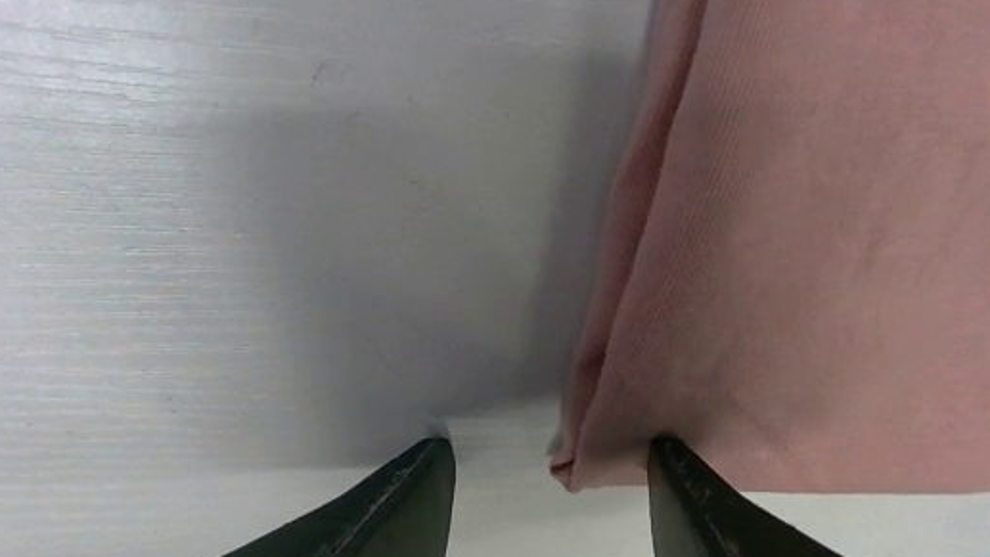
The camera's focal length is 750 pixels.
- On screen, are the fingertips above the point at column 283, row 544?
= yes
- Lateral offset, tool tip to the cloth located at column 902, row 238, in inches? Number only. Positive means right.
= 2.5
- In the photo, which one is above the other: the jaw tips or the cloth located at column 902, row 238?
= the cloth located at column 902, row 238
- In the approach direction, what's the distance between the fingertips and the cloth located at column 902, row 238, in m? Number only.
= 0.019
